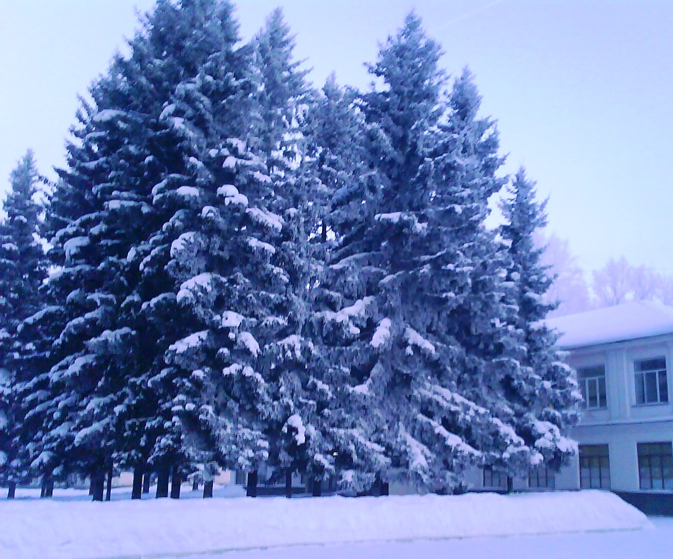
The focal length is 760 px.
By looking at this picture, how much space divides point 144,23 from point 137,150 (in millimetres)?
4691

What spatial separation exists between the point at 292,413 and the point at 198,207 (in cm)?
590

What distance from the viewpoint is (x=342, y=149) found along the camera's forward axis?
86.5ft

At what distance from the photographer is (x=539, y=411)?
27.6 metres

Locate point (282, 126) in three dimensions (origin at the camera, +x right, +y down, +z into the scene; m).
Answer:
(-1.71, -4.89, 24.16)

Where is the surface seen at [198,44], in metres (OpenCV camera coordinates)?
(-3.83, -6.55, 21.05)

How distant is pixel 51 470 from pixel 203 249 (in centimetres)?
925

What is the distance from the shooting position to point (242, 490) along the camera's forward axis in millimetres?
43000

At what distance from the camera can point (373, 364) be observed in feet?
72.1

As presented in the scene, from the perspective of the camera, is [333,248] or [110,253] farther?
[333,248]

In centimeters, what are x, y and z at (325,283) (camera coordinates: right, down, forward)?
(-33, 12, 2280)

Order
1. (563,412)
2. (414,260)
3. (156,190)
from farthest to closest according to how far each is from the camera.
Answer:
(563,412)
(414,260)
(156,190)

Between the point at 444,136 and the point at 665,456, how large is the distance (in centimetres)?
1618

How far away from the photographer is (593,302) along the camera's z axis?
198ft

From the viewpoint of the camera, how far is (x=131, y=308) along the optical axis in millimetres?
19453

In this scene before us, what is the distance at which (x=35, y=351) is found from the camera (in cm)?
2620

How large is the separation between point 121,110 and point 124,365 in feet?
23.0

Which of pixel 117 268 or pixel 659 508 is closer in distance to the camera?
pixel 117 268

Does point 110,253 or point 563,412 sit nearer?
point 110,253

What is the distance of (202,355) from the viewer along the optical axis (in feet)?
59.6

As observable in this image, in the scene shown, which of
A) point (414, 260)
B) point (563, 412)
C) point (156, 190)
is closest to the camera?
point (156, 190)

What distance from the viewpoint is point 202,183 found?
64.1ft

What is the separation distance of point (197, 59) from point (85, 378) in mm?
9274
